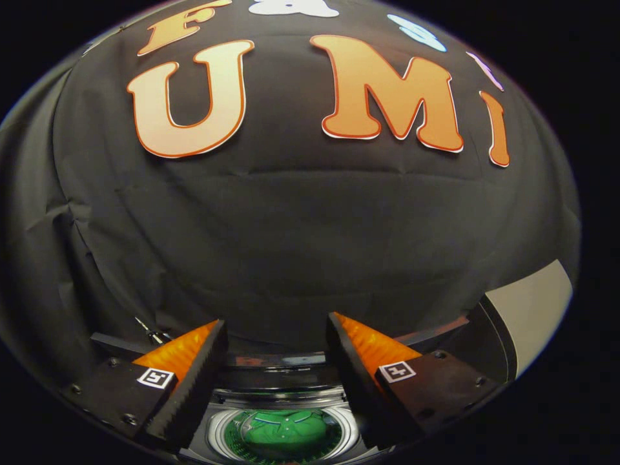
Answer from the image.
[INFO] range the spot at 351,299 to the spot at 118,168 (cm): 76.5
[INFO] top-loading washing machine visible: False
[INFO] black cloth wall pixel: 276,245
[INFO] sensor-to-spot at 186,277 distance (cm): 50.4
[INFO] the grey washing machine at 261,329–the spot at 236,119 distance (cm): Not in the image
